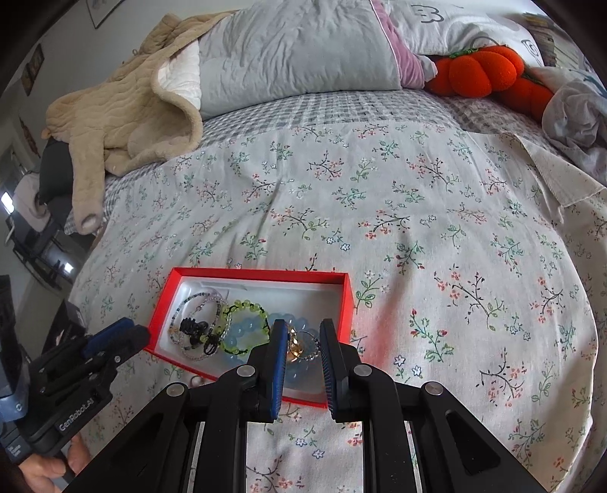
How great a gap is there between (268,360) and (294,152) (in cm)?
34.8

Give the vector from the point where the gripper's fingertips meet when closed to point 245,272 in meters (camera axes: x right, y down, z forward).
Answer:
(-0.051, -0.032, 0.063)

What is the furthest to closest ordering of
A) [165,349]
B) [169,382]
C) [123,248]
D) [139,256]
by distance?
1. [123,248]
2. [139,256]
3. [169,382]
4. [165,349]

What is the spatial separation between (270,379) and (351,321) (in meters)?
0.13

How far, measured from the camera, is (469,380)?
14.3cm

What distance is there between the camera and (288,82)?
0.48 m

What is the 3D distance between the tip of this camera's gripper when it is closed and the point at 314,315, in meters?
0.04

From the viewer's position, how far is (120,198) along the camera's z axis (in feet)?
1.65

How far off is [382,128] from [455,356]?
0.34 metres

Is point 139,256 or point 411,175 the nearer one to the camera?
point 411,175

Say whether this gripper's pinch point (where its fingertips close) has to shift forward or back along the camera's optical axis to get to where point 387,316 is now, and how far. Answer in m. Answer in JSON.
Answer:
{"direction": "forward", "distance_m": 0.066}

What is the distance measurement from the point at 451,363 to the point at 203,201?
1.449ft

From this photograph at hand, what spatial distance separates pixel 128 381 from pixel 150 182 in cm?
45.1

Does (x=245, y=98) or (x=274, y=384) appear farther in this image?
(x=245, y=98)

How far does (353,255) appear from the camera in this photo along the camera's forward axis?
236 mm

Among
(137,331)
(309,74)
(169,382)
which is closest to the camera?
(137,331)

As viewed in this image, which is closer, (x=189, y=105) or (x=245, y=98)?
(x=189, y=105)

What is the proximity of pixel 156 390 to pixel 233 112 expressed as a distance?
0.73 metres

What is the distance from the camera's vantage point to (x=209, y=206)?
1.254ft

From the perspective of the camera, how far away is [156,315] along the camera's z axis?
0.19 meters

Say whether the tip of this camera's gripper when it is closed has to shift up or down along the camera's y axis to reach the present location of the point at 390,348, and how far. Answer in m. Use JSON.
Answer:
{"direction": "down", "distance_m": 0.031}

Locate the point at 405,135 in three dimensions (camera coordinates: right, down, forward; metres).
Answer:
(0.161, -0.210, 0.306)

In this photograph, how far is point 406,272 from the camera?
20.9cm

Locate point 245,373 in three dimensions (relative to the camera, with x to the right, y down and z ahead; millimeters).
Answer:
(-21, 38, 75)

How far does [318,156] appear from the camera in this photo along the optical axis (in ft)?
1.12

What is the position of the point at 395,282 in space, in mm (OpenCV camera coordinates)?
(86, 14, 210)

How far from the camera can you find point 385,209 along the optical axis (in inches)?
10.54
